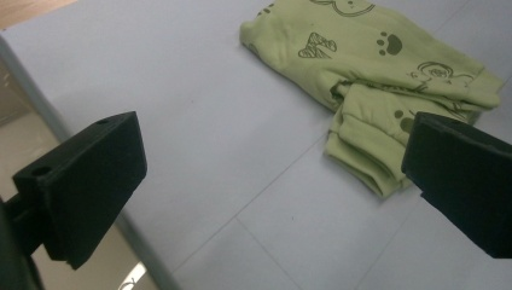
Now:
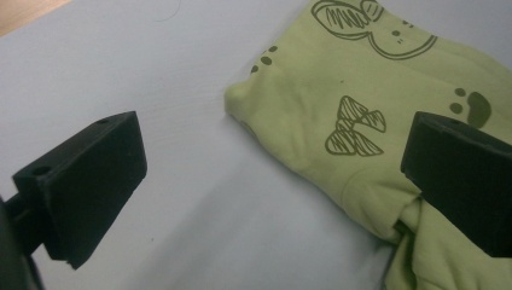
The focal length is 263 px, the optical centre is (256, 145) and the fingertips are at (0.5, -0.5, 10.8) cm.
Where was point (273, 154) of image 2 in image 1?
[267, 62]
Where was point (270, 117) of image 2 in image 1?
[267, 41]
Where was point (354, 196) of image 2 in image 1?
[312, 78]
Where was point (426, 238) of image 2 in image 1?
[350, 96]
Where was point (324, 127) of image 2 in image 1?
[298, 46]
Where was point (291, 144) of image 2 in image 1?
[278, 55]
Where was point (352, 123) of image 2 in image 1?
[315, 44]
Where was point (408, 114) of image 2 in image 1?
[351, 43]
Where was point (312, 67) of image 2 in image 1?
[294, 15]
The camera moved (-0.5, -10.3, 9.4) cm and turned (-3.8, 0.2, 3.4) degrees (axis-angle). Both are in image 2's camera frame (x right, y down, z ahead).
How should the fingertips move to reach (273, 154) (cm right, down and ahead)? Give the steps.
Match in image 1: (267, 62)
Lens distortion: small
With the camera's turn undone = (267, 62) rotated by (3.8, -0.2, -3.4) degrees = (261, 42)
Disparity in y = 42 - 154 = -112 px
Pixels from centre = 42 - 145 = -103 px
Depth = (focal length × move down - pixels from centre × move ahead) / disparity = (263 × (-10.3) - (-103) × 9.4) / (-112) = (-2708.9 - (-968.2)) / (-112) = -1740.7 / (-112) = 15.5 cm
Right of the camera = (x - centre x) × depth / focal length = (273 - 256) × 15.5 / 263 = 1.0 cm
Down from the camera = (y - centre y) × depth / focal length = (154 - 145) × 15.5 / 263 = 0.5 cm
From the fingertips = (right, down, depth) - fingertips = (1.0, 0.5, 15.5) - (0.5, -0.5, 10.8) = (0.5, 1.0, 4.7) cm
Would closing now pinch that exact spot? no
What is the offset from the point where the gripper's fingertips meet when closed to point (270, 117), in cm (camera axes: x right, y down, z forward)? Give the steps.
Match in image 1: (267, 41)
Lens distortion: small
With the camera's turn undone = (267, 41) rotated by (3.8, -0.2, -3.4) degrees = (259, 20)
Disparity in y = 20 - 117 = -97 px
Pixels from centre = 20 - 145 = -125 px
Depth = (focal length × move down - pixels from centre × move ahead) / disparity = (263 × (-10.3) - (-125) × 9.4) / (-97) = (-2708.9 - (-1175)) / (-97) = -1533.9 / (-97) = 15.8 cm
Right of the camera = (x - centre x) × depth / focal length = (270 - 256) × 15.8 / 263 = 0.8 cm
Down from the camera = (y - centre y) × depth / focal length = (117 - 145) × 15.8 / 263 = -1.7 cm
From the fingertips = (right, down, depth) - fingertips = (0.8, -1.7, 15.8) - (0.5, -0.5, 10.8) = (0.3, -1.2, 5.0) cm
Would closing now pinch that exact spot? no
